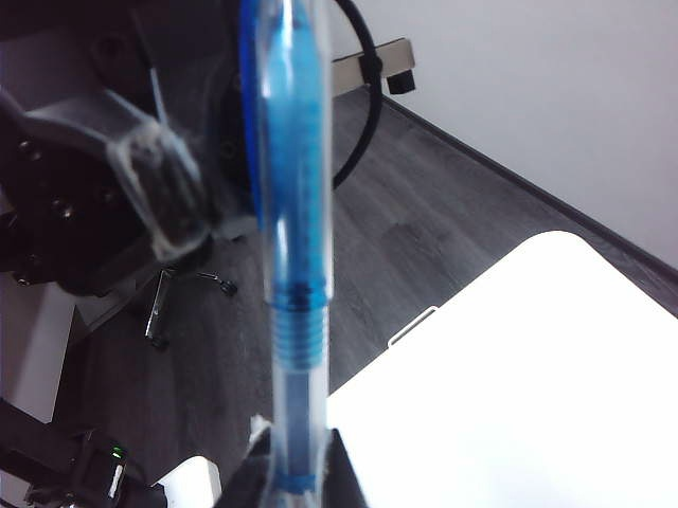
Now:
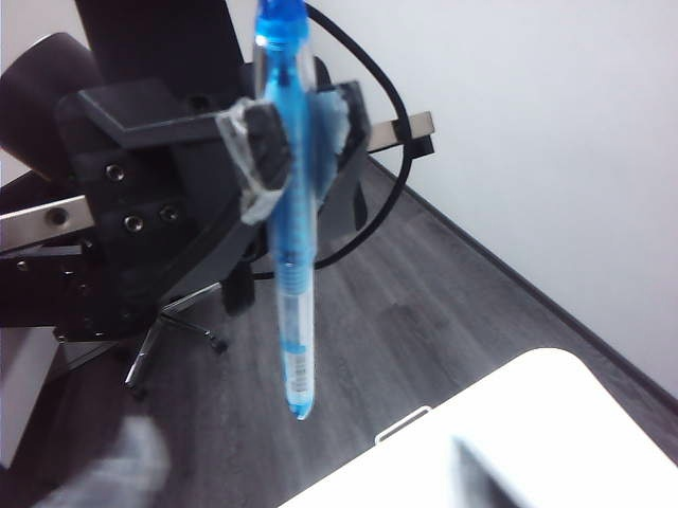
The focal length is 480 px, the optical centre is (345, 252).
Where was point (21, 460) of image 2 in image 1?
[58, 422]
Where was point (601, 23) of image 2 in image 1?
out of view
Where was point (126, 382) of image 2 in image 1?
[146, 335]
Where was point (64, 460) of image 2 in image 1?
[100, 416]
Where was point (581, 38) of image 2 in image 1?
out of view
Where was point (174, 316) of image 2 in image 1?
[180, 268]
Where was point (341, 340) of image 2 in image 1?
[347, 266]
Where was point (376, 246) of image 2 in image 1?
[370, 168]
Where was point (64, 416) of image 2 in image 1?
[93, 376]
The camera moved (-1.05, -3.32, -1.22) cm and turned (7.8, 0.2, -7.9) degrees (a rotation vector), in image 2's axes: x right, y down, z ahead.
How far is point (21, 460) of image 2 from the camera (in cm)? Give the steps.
In image 1: (58, 422)
Lens distortion: small
Corrected for the turn = (58, 422) rotated by (-7.8, -0.2, 7.9) degrees = (14, 455)
Disparity in x = 14 - 21 = -7 px, too small to triangulate
Depth ~ 231.0 cm
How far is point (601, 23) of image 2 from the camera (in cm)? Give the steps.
In image 1: out of view, so can't triangulate
Depth ~ 84.5 cm
